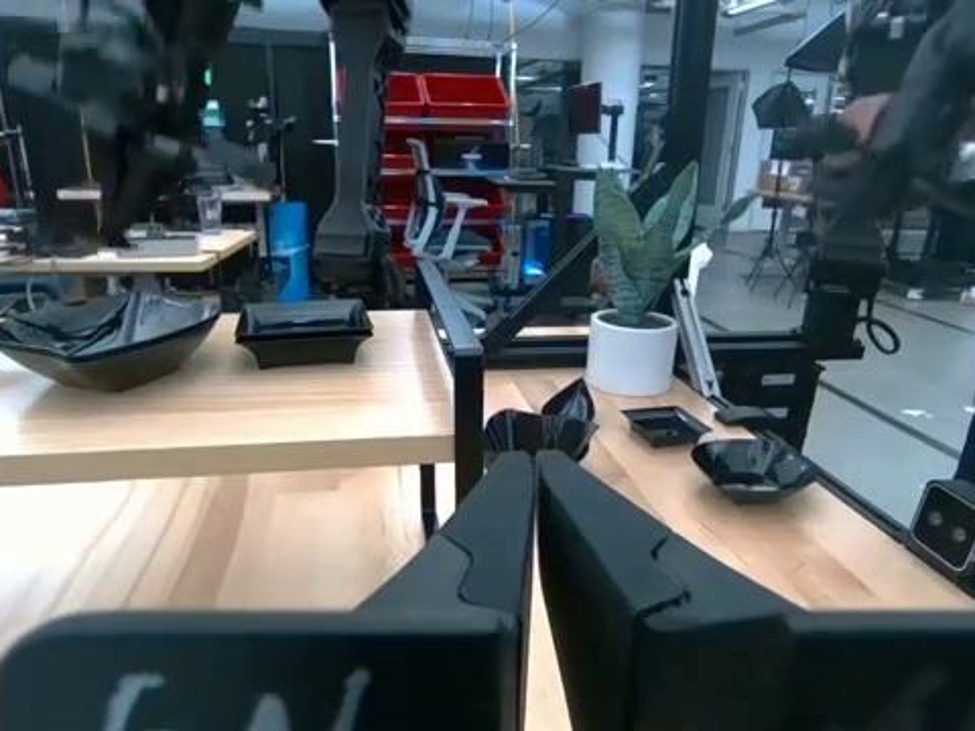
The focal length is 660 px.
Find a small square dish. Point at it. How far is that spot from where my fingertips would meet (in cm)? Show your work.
Where the fingertips would meet: at (537, 487), depth ≈ 11.0 cm
Small square dish: at (667, 427), depth ≈ 60.1 cm
Forward = object depth - fingertip depth = 60.1 - 11.0 = 49.1 cm
Right of the fingertips ≈ 16.4 cm
Down from the fingertips ≈ 3.1 cm
Straight-line distance = sqrt(forward^2 + right^2 + down^2) = sqrt(49.1^2 + 16.4^2 + 3.1^2) = 51.9 cm
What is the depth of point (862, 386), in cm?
300.5
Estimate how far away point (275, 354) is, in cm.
30.7
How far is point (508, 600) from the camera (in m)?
0.06
